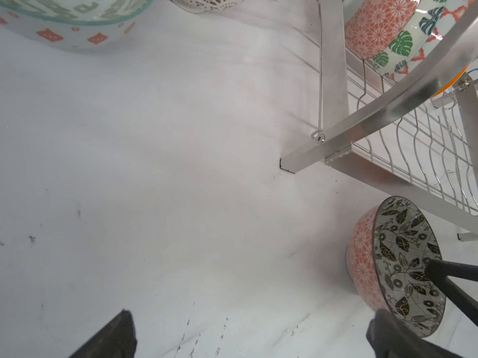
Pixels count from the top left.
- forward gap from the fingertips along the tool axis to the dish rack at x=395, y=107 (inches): 3.9
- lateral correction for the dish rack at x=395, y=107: right
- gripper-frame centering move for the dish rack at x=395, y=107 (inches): 3.7 right / 2.4 up
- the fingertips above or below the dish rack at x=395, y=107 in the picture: below
